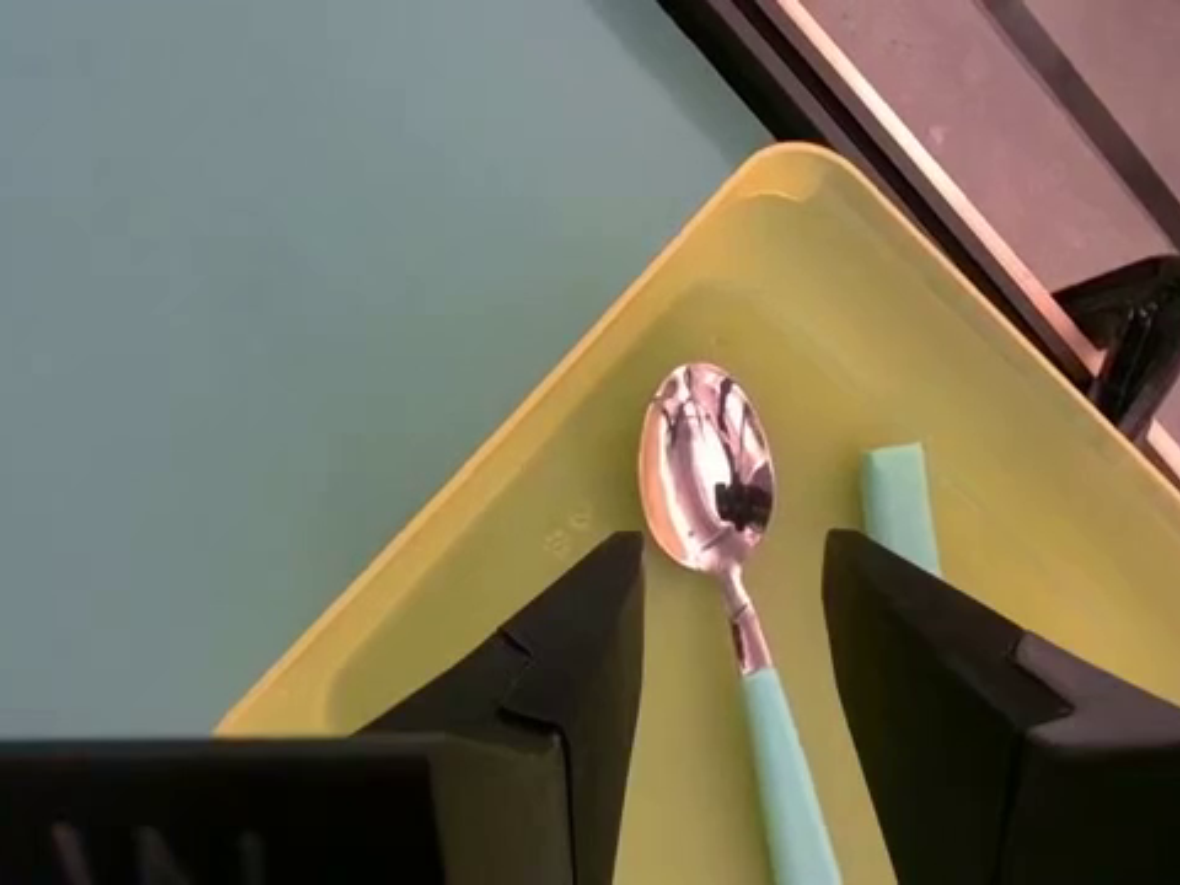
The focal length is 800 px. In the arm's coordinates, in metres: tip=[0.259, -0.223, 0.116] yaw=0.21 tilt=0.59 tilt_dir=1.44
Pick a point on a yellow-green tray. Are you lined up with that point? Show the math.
Yellow-green tray: at (512, 578)
Spot straight below the gripper: (625, 592)
Gap right in the picture ≈ -0.031 m
Gap up in the picture ≈ 0.004 m
Picture right, in the arm's axes = (cos(yaw), sin(yaw)) = (cos(0.21), sin(0.21)) = (0.978, 0.208)
Picture up, in the arm's axes = (-sin(yaw), cos(yaw)) = (-0.208, 0.978)
Move = gap right · picture right + gap up · picture up = -0.031 · (0.978, 0.208) + 0.004 · (-0.208, 0.978) = (-0.031, -0.003) m
Goal = tip + move = (0.259, -0.223) + (-0.031, -0.003) = (0.228, -0.226) m
Distance to move = √((-0.031)² + (-0.003)²) = 0.031 m
Lined up (within 0.02 m)? 0.031 ≥ 0.02, so no
